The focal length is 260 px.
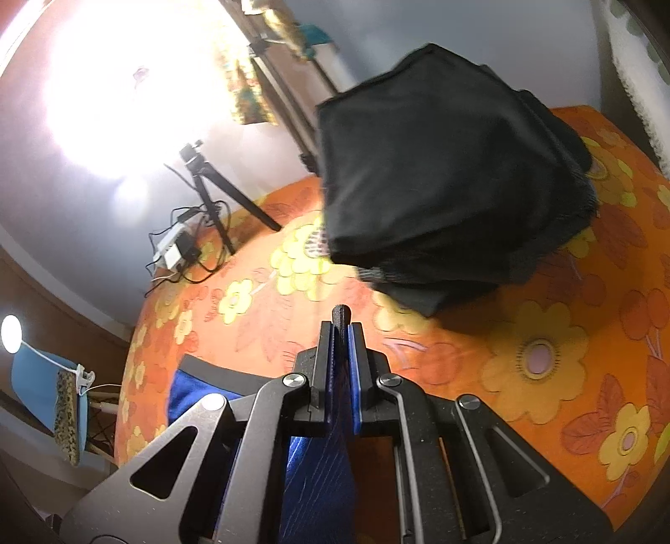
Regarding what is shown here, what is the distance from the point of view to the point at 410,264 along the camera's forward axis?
0.194 m

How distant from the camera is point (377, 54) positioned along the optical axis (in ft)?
0.914

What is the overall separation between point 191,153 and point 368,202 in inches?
12.08

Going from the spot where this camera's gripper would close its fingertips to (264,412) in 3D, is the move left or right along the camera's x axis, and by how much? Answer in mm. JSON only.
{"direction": "left", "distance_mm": 22}

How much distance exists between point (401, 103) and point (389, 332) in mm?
224

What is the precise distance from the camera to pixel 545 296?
0.172m

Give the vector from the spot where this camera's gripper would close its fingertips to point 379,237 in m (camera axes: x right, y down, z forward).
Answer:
(0.025, -0.053, 0.025)

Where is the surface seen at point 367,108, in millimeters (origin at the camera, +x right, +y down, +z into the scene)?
(33, -165, 236)

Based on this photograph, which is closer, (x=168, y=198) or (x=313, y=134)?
(x=313, y=134)

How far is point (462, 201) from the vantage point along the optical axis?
138mm

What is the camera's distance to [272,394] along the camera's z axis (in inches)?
2.79

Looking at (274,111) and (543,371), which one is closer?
(543,371)

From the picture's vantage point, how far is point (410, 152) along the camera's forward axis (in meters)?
0.180

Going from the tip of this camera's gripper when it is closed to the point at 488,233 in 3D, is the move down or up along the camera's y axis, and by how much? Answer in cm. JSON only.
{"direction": "up", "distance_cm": 5.5}

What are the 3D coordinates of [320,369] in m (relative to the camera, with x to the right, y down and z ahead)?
(-0.006, 0.037, 0.086)

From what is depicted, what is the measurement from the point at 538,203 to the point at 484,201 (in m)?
0.040

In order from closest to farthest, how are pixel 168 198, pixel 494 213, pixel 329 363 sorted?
1. pixel 329 363
2. pixel 494 213
3. pixel 168 198

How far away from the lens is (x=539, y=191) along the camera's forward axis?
0.121 meters

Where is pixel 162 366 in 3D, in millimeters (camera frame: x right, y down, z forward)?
(-324, 190, 374)

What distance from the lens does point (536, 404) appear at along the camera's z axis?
0.132m

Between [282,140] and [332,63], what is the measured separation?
16.0 cm

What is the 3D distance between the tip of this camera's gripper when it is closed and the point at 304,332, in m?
0.155

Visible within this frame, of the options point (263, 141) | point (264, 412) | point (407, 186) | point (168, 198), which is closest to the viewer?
point (264, 412)

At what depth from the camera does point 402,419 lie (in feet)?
0.200

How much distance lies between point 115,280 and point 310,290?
1.091m

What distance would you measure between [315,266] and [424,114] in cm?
21.5
